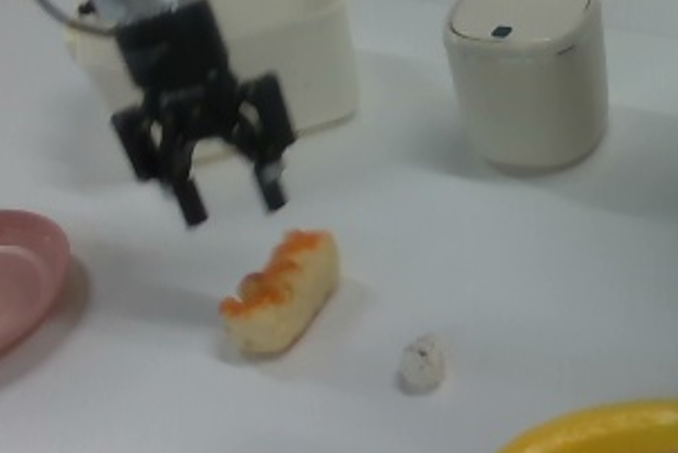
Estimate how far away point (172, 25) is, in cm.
98.7
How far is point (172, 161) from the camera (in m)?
1.038
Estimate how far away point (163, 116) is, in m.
1.024
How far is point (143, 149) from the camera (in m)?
1.054
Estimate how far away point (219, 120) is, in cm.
101.4
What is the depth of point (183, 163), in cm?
106.6
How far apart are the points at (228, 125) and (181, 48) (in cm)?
7.0
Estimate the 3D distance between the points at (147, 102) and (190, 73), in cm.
6.3
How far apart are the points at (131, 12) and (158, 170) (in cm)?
13.7
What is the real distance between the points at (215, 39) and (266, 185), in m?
0.116
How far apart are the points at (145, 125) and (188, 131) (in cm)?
4.4
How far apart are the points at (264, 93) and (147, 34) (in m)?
0.093
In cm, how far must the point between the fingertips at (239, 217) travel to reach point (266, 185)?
4.7
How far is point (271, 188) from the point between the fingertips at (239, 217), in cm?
4.8
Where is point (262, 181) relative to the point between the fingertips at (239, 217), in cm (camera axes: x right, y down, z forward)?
2.4, -3.0, -3.2
